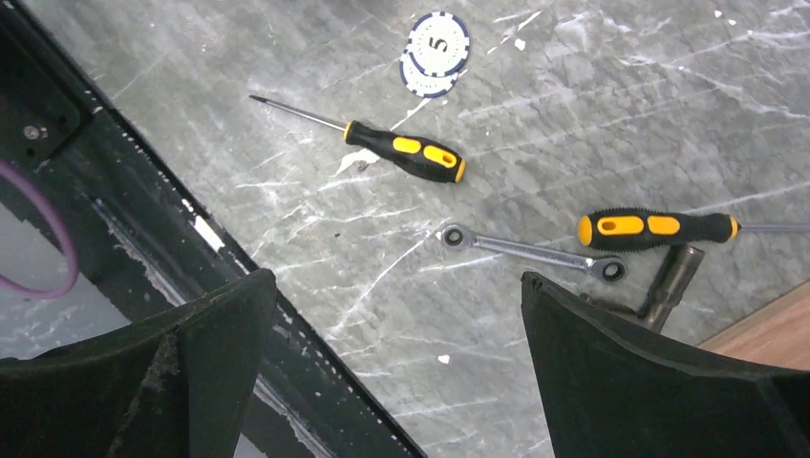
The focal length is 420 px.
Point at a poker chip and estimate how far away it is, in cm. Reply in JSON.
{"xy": [436, 48], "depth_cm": 27.1}
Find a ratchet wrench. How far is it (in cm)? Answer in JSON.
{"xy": [606, 267], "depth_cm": 30.2}
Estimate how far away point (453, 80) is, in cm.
27.9
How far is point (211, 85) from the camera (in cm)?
29.6
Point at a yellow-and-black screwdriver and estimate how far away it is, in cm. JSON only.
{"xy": [423, 156], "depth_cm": 27.3}
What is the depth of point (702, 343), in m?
0.318
